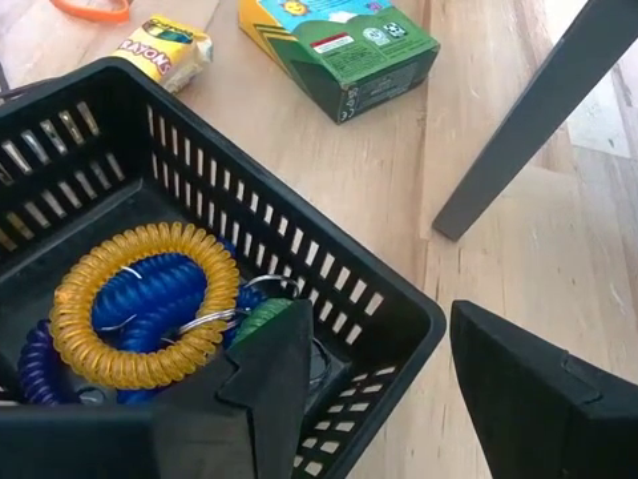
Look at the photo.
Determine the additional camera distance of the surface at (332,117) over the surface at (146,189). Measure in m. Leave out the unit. 0.036
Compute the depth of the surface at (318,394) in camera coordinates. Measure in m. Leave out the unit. 0.162
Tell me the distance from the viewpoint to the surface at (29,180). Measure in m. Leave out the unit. 0.164
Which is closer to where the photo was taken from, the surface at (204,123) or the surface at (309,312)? surface at (309,312)
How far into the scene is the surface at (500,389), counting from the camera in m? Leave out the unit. 0.077
